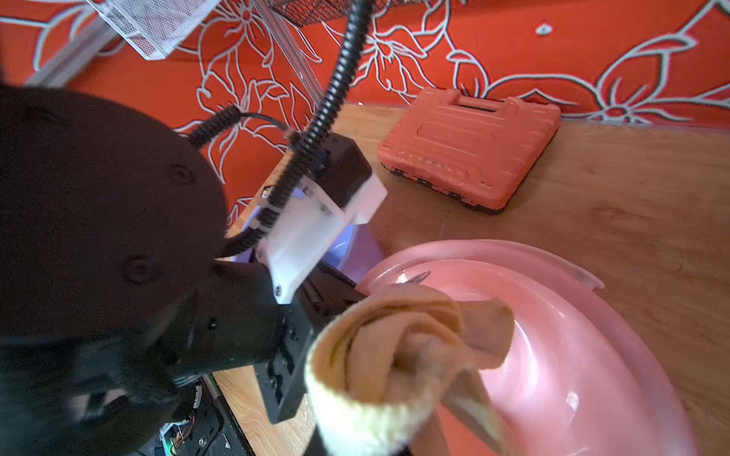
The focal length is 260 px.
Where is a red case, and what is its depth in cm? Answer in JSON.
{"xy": [462, 144], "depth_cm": 45.1}
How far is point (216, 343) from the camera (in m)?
0.122
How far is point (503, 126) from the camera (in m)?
0.433
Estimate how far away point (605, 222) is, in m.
0.354
